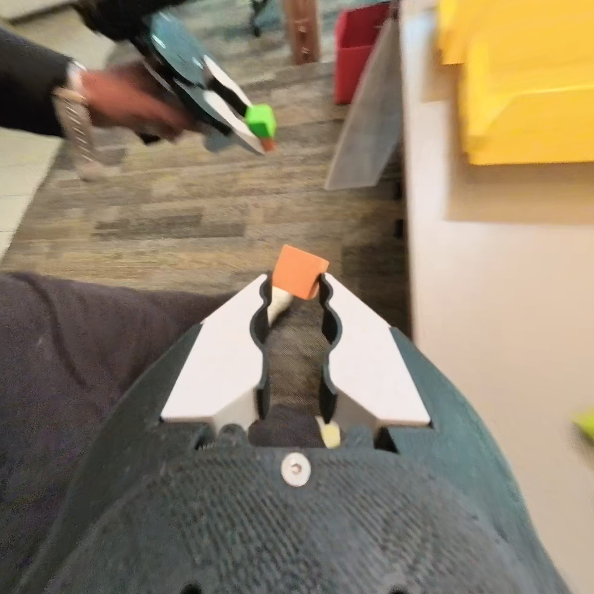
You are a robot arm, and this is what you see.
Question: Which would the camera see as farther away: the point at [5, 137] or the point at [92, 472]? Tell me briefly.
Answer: I'd go with the point at [5, 137].

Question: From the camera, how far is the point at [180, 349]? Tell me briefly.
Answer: 3.3in from the camera.

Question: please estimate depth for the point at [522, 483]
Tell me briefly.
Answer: Somewhere near 9.1in.

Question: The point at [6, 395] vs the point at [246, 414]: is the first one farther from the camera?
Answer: yes

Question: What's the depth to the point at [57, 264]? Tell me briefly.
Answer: Close to 58.8in.

